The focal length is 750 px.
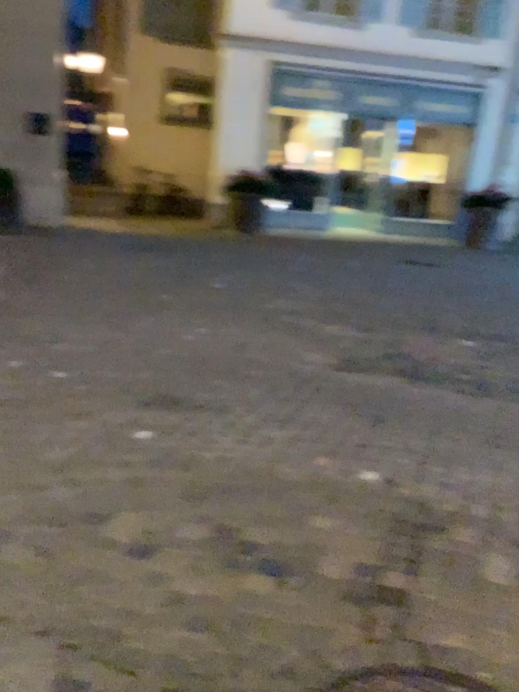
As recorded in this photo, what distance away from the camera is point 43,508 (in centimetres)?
271

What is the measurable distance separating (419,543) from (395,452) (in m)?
0.86

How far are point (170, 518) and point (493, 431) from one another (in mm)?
2021

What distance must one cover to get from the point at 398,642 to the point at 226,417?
70.0 inches

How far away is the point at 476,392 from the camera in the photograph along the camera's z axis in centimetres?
468

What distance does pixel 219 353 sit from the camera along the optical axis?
4887 mm

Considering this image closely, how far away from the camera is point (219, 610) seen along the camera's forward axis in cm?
223

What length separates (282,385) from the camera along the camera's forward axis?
4.37m

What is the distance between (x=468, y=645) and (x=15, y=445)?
1.98m

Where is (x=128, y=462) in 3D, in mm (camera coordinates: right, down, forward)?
(-551, 490, 3150)

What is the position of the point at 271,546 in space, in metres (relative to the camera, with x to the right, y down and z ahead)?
(0.04, 0.69, 2.60)

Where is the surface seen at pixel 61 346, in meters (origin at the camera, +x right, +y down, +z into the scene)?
(-1.23, 0.01, 4.65)

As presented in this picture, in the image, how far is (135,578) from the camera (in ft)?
7.69

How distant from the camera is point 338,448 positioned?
351 centimetres

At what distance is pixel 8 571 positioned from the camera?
91.2 inches

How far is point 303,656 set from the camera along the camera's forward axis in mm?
2079
